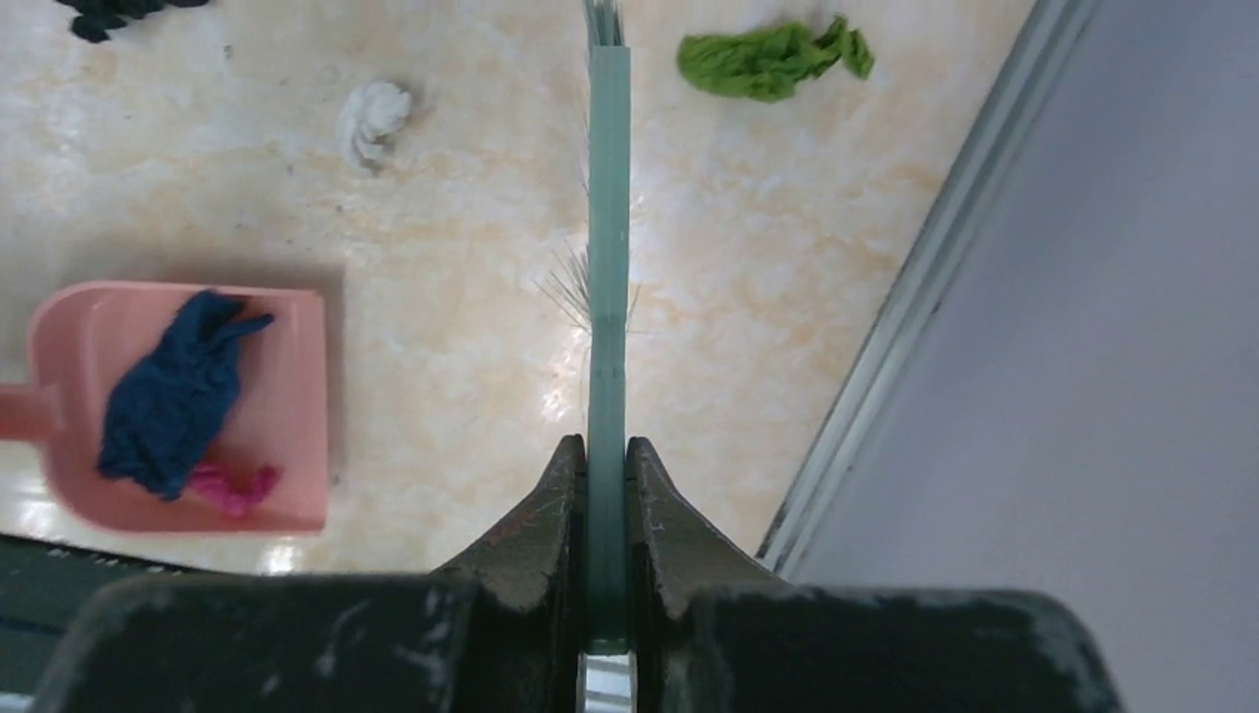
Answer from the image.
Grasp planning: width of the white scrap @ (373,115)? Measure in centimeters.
2.6 centimeters wide.
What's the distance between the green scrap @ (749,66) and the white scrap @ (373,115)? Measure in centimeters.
Somewhere around 18.7 centimeters.
